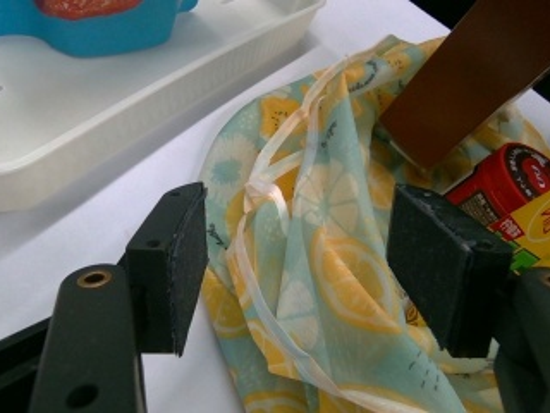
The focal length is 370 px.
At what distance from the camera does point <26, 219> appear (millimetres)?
168 mm

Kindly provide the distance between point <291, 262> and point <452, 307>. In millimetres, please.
74 mm

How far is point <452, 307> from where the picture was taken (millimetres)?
76 mm

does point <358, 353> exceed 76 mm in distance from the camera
yes

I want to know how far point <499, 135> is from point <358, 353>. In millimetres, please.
220 mm

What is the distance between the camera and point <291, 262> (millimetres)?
144 mm

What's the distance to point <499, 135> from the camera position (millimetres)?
271 mm

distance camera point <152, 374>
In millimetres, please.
155 mm

